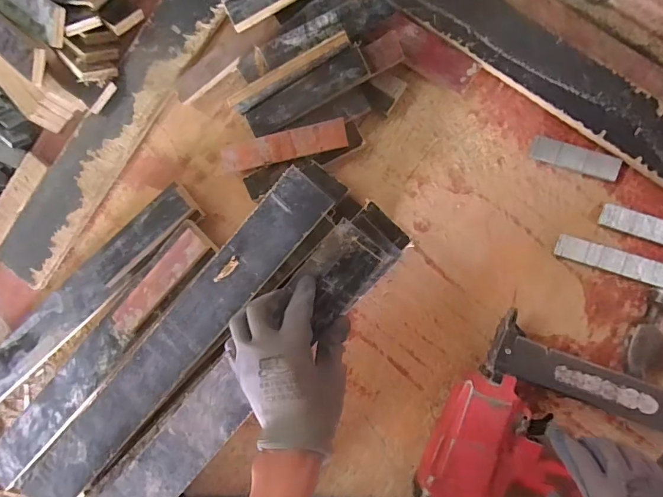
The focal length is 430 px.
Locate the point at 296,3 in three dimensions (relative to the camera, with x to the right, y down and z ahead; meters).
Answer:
(-0.043, -0.302, 0.531)

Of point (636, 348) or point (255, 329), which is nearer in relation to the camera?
point (255, 329)

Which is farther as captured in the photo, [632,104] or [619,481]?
[632,104]

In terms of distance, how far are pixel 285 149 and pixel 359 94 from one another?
11.6cm

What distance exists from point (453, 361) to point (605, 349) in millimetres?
180

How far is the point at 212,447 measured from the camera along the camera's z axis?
470mm

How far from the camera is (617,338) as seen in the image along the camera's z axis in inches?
20.37

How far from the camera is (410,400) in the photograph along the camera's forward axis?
1.810 ft

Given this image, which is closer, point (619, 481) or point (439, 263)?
point (619, 481)

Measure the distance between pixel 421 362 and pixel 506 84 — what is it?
1.199 feet

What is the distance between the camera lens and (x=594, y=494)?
0.372 metres

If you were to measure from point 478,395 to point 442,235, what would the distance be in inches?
7.65

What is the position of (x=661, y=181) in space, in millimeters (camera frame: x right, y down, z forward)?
(386, -79, 507)

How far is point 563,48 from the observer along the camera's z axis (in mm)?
513

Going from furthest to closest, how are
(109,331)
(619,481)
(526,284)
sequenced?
1. (109,331)
2. (526,284)
3. (619,481)

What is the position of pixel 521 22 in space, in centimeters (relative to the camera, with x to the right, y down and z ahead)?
(23.2, -27.6, 52.7)

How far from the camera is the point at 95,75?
573 millimetres

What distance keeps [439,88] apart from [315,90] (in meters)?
0.159

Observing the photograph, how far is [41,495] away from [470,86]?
73.3 centimetres

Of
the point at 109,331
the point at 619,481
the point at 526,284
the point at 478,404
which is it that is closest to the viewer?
the point at 619,481

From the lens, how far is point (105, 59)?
0.592 metres

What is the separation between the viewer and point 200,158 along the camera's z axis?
0.594 meters

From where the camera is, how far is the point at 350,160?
0.552 metres
